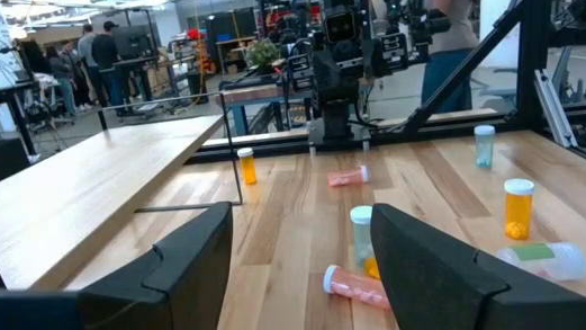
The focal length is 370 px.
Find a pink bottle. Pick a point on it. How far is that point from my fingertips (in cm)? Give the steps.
Where the fingertips would meet: at (309, 221), depth ≈ 11.0 cm
Pink bottle: at (357, 176), depth ≈ 59.5 cm
Forward = object depth - fingertip depth = 59.5 - 11.0 = 48.5 cm
Right of the fingertips ≈ 12.3 cm
Down from the fingertips ≈ 1.2 cm
Total distance = √(forward² + right² + down²) = √(48.5² + 12.3² + 1.2²) = 50.0 cm
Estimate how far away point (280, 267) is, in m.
0.415
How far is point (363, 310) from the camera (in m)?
0.335
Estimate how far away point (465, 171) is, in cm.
56.9
